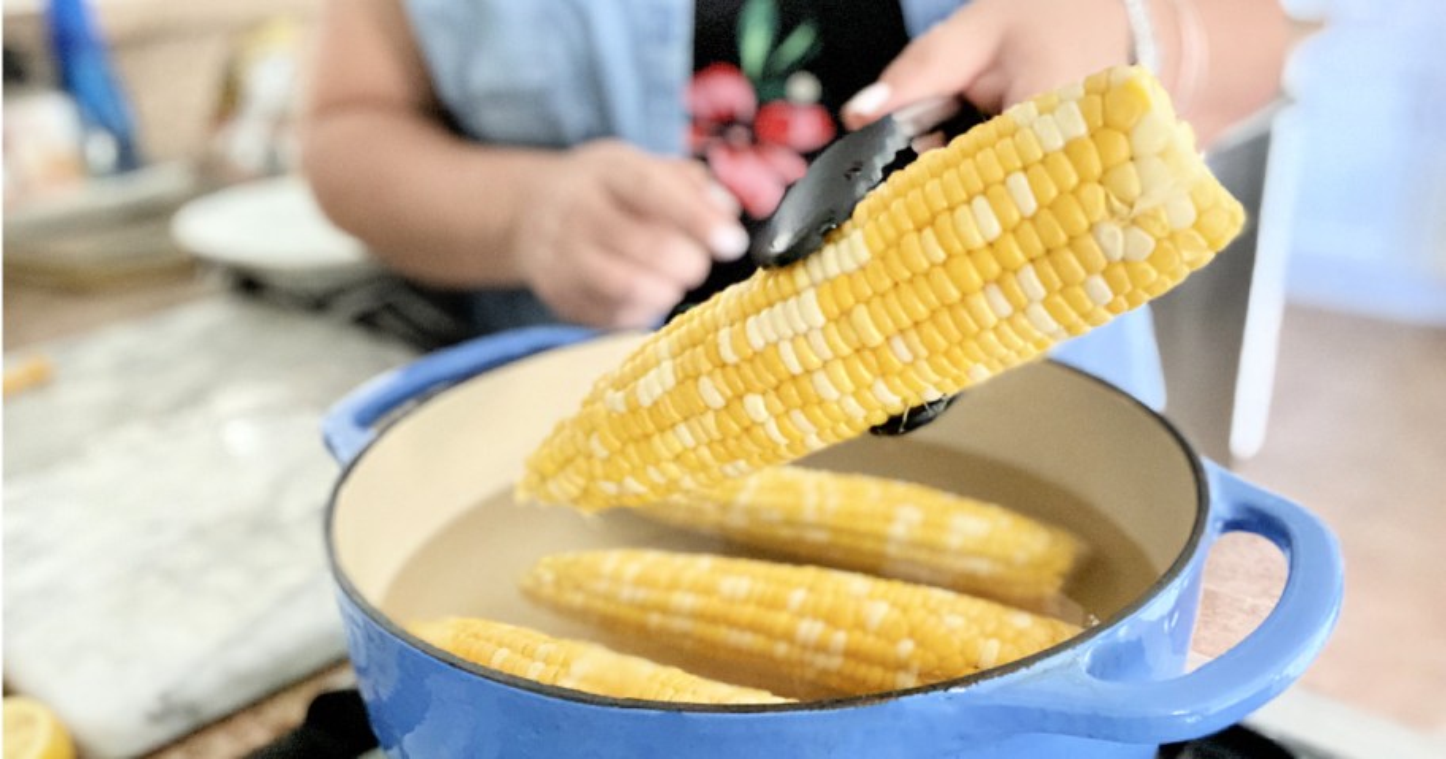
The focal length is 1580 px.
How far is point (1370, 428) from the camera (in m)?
0.476
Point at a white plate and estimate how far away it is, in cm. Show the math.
Location: (268, 232)
Opposite edges: (172, 217), (365, 249)
Apparent span = √((365 − 172)² + (249 − 217)²) = 196 px
Physical span ≈ 14.2 cm
Depth = focal length × physical span ÷ apparent span = 1580 × 14.2 ÷ 196 = 114.5 cm
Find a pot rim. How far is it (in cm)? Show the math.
Location: (787, 707)
Opposite edges: (368, 618), (1186, 568)
Apparent span = √((1186 − 368)² + (618 − 568)²) = 820 px
Physical span ≈ 23.0 cm
Depth = focal length × physical span ÷ apparent span = 1580 × 23.0 ÷ 820 = 44.3 cm
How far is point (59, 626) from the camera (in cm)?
68.8
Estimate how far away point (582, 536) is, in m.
0.606
